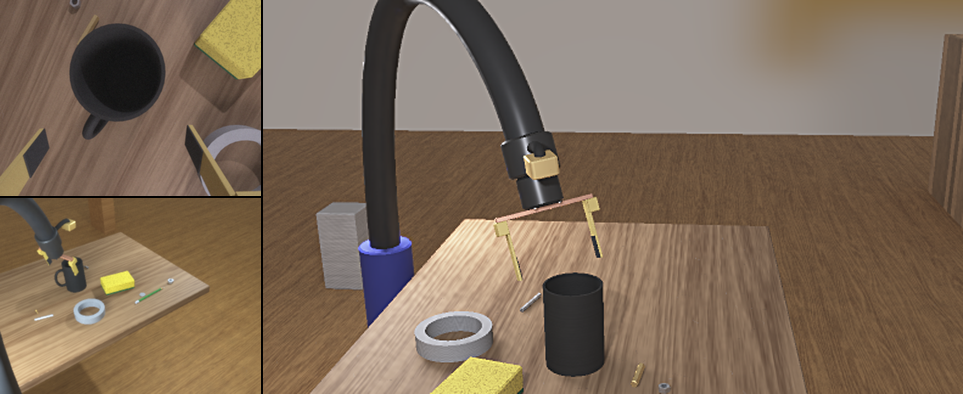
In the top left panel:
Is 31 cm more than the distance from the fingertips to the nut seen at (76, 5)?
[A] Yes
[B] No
A
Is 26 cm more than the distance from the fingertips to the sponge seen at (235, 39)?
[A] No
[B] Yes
B
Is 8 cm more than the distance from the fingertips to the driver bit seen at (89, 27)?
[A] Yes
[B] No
B
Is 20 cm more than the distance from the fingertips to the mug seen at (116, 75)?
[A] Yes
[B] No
A
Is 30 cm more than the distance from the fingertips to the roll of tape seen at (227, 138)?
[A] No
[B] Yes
B
